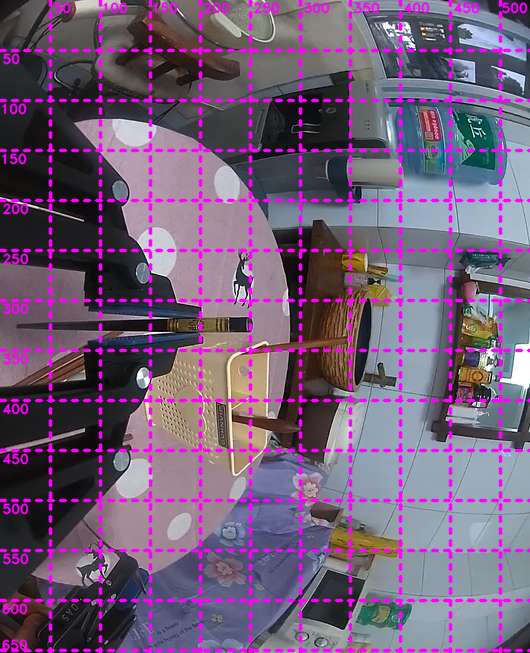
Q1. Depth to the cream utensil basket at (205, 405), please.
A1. 25.5 cm

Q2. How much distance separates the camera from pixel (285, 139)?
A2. 71.1 cm

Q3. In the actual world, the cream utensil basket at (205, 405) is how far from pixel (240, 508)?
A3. 76.0 cm

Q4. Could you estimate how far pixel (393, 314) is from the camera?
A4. 113.3 cm

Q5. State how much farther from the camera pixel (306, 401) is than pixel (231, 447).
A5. 61.8 cm

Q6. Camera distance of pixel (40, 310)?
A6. 19.4 cm

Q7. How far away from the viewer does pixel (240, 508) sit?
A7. 77.2 cm

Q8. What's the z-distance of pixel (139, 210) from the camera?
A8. 28.1 cm

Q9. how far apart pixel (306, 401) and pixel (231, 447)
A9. 65.5 cm

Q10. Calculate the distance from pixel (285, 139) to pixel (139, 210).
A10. 67.2 cm

